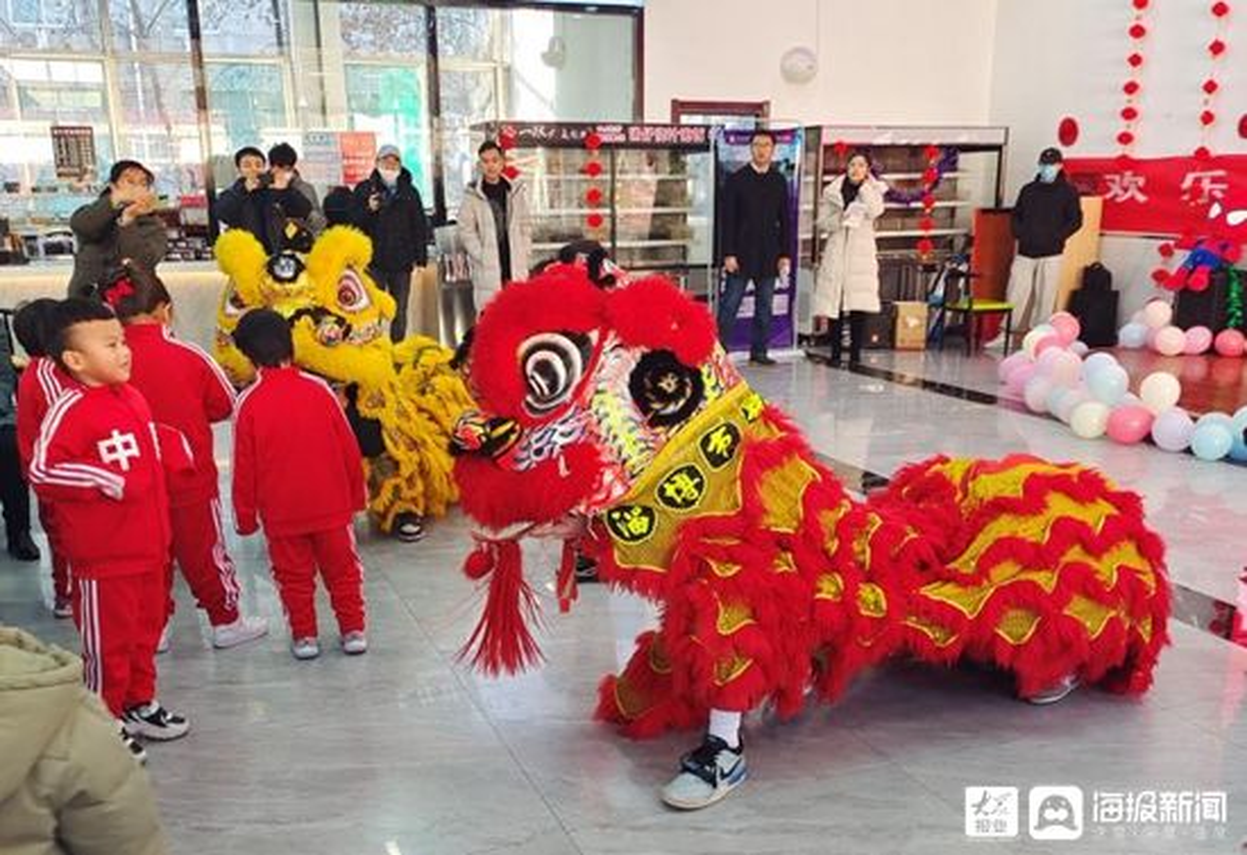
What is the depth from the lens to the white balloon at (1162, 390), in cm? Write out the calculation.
Edge pixels: (1138, 392), (1181, 392)
Actual size across the line of sight ≈ 23.6 cm
Size in the image = 1181 - 1138 = 43 px
Focal length ≈ 1080 px
Distance = focal length * actual size / size in the image = 1080 * 23.6 / 43 = 592.7 cm
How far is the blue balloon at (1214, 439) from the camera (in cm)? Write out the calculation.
Edge pixels: (1189, 441), (1233, 441)
Actual size across the line of sight ≈ 22.1 cm
Size in the image = 1233 - 1189 = 44 px
Distance = focal length * actual size / size in the image = 1080 * 22.1 / 44 = 542.5 cm
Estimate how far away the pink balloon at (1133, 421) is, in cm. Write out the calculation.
Edge pixels: (1106, 423), (1153, 423)
Actual size across the line of sight ≈ 25.1 cm
Size in the image = 1153 - 1106 = 47 px
Distance = focal length * actual size / size in the image = 1080 * 25.1 / 47 = 576.8 cm
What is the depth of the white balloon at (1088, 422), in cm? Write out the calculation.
Edge pixels: (1068, 420), (1107, 419)
Actual size across the line of sight ≈ 21.9 cm
Size in the image = sqrt((1107 - 1068)^2 + (420 - 419)^2) = 39 px
Distance = focal length * actual size / size in the image = 1080 * 21.9 / 39 = 606.5 cm
